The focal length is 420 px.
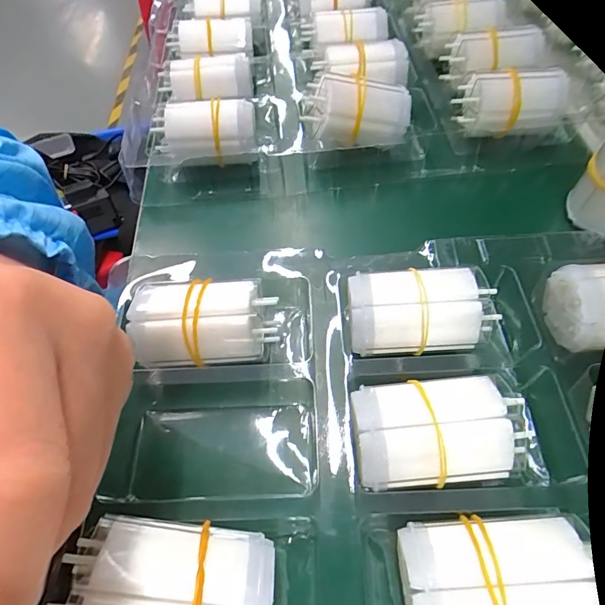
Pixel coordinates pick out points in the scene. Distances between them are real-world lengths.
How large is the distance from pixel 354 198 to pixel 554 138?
0.139m

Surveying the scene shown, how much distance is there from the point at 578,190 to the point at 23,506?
11.10 inches

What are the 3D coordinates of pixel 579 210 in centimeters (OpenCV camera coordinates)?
(15.8, -5.2, 23.7)

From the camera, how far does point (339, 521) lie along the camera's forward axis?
0.560ft

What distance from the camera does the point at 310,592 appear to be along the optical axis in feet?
0.528

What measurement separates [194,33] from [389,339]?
0.908 ft

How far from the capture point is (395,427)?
0.152 meters

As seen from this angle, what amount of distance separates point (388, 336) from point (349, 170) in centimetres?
13.9

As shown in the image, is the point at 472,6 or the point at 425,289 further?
the point at 472,6

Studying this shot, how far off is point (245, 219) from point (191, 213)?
36 mm

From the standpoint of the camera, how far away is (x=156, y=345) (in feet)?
0.604

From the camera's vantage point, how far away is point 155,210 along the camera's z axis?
273 millimetres

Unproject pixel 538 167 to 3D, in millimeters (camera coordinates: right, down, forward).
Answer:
(153, -88, 270)

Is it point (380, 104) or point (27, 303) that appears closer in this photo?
point (27, 303)

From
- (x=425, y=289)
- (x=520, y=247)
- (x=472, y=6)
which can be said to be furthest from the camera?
(x=472, y=6)

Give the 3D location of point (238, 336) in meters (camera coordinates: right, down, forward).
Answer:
(-0.029, 0.016, 0.189)

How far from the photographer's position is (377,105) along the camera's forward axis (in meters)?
0.257

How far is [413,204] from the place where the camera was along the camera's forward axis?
0.272m

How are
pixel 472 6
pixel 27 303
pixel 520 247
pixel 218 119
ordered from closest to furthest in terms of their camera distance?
pixel 27 303 < pixel 520 247 < pixel 218 119 < pixel 472 6

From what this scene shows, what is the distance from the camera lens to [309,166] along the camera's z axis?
280mm

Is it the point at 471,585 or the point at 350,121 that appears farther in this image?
the point at 350,121

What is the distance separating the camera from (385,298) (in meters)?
0.181

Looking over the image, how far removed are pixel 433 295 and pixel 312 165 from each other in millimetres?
143
